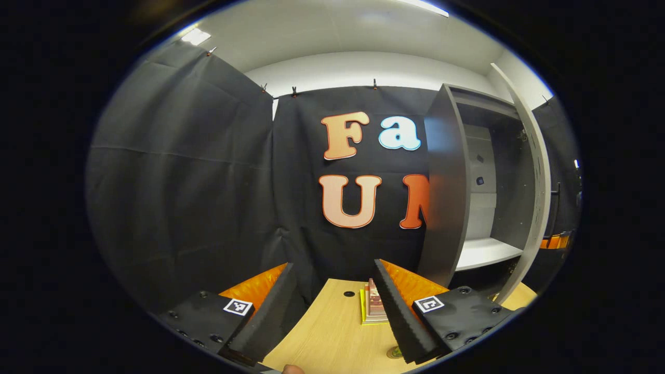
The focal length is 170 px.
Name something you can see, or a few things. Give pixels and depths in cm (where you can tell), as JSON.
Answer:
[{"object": "pale shelf", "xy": [486, 252]}, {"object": "cabinet", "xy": [447, 192], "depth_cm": 45.0}, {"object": "wooden bench", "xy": [332, 332]}]

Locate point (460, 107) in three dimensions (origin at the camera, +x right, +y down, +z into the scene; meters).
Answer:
(0.459, -0.331, 0.390)

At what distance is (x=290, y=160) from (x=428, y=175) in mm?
790

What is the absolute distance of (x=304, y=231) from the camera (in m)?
0.986

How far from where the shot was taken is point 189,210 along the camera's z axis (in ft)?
1.361

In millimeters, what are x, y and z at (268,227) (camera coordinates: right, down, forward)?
(-353, 243, 866)

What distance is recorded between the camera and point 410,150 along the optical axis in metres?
0.787

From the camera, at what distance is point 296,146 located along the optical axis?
0.978 m

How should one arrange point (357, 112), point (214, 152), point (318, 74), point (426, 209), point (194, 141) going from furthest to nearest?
point (318, 74) > point (357, 112) > point (426, 209) > point (214, 152) > point (194, 141)

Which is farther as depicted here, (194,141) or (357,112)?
(357,112)

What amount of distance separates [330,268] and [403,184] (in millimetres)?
709

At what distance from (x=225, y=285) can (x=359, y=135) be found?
1.085 meters

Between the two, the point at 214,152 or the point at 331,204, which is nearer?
the point at 214,152

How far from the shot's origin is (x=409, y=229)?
2.523ft

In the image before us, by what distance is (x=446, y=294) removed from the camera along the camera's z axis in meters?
0.063

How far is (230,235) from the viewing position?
59.2cm

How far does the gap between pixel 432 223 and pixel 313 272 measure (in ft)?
2.778

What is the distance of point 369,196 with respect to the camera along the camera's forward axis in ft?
2.763
